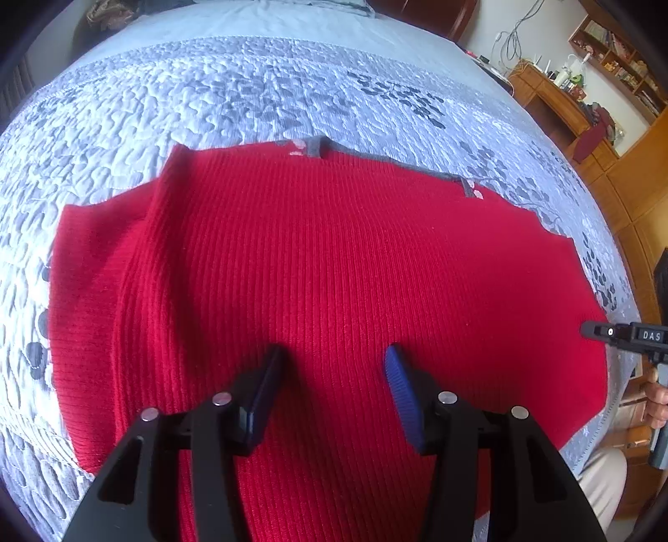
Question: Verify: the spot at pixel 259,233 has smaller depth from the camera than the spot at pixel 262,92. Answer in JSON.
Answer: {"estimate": true}

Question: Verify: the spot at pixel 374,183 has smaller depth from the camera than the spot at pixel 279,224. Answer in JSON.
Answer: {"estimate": false}

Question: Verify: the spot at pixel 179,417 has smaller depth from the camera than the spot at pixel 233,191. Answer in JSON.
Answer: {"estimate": true}

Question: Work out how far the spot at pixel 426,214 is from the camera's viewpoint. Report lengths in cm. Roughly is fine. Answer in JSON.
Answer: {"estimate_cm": 18}

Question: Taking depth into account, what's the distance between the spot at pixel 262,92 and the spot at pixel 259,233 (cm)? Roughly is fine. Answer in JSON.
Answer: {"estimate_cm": 22}

